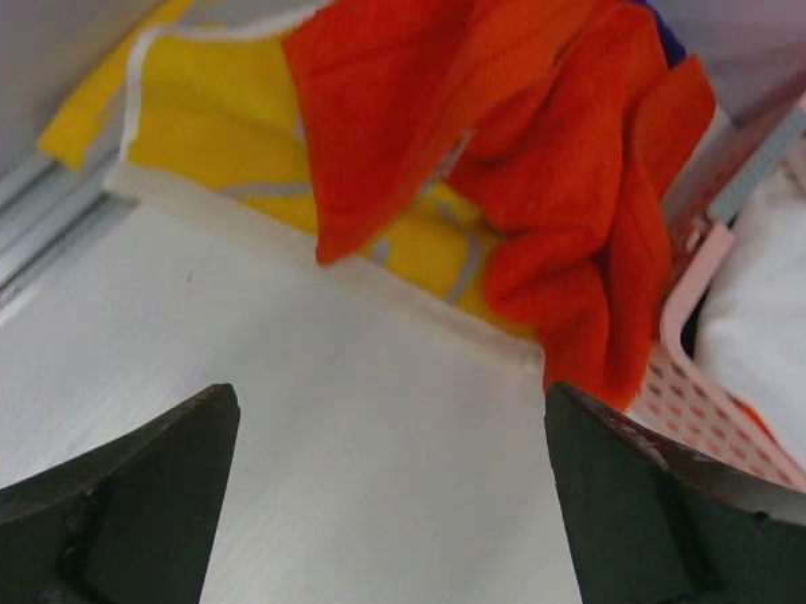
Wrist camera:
range to the cloth at (567, 120) from gripper tips	17.6 centimeters
